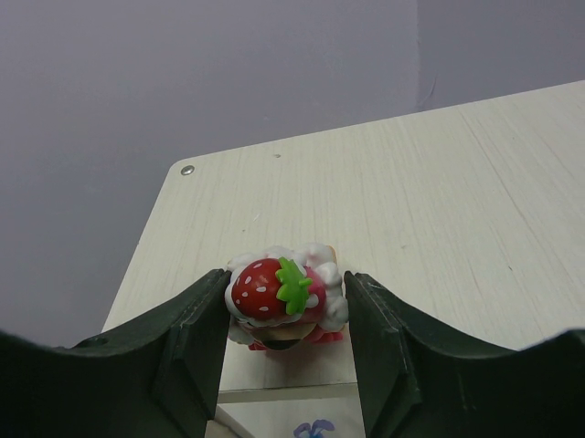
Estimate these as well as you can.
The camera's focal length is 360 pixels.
**Question:** what is distance of the spot at [434, 286] to the camera
Use cm. Tell me briefly.
**Answer:** Estimated at 17.1 cm.

**Question:** what is distance of the spot at [428, 31] to the camera
Use cm. Tell me briefly.
**Answer:** Estimated at 56.9 cm.

**Question:** what is distance of the spot at [462, 335] to the camera
Use cm. Tell me briefly.
**Answer:** Estimated at 7.7 cm.

**Question:** what is distance of the spot at [470, 343] to the camera
Use cm. Tell me briefly.
**Answer:** Estimated at 7.0 cm.

**Question:** what is distance of the spot at [143, 270] to the camera
Use cm. Tell me briefly.
**Answer:** Estimated at 22.6 cm.

**Question:** what is distance of the spot at [325, 392] to the camera
Use cm. Tell me briefly.
**Answer:** Estimated at 15.3 cm.

